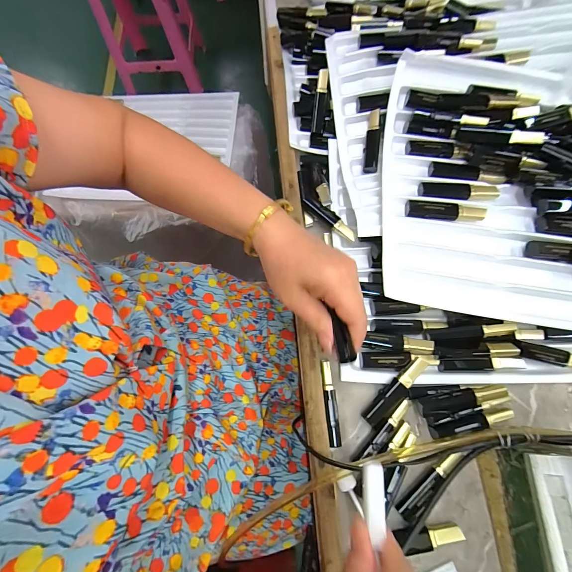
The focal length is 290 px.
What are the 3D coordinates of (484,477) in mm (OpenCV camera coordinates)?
(197, 190, 287)

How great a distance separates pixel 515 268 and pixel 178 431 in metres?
0.371

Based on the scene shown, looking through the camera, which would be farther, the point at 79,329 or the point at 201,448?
the point at 201,448

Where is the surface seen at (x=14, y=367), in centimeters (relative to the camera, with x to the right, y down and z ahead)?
(-14.2, 4.3, 15.1)

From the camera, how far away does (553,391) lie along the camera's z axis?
1.028 ft

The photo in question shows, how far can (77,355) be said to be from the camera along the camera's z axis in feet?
0.562

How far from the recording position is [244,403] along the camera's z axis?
35.3 centimetres

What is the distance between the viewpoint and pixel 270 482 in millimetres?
340

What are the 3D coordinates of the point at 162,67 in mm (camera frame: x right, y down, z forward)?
(-581, -1027, 1357)

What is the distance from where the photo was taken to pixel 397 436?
0.948ft

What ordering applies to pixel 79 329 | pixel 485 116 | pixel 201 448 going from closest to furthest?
pixel 79 329 < pixel 201 448 < pixel 485 116

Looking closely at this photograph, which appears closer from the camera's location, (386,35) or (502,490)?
(502,490)

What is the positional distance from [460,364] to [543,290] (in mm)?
116

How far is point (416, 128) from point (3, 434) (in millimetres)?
455

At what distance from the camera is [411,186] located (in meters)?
0.338

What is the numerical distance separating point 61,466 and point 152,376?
0.079 metres

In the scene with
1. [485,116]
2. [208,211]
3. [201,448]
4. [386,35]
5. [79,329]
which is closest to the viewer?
[79,329]

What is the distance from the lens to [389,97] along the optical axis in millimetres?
361

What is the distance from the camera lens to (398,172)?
34.3 centimetres

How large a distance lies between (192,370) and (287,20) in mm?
594

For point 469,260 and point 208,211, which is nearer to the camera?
point 208,211

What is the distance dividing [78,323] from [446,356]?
12.97 inches

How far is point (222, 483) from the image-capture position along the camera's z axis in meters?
0.306
